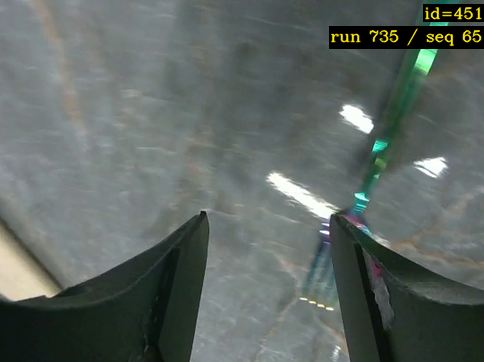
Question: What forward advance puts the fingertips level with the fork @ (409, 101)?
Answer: 1.0 in.

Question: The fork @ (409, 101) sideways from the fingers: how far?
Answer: 2.1 in to the right.

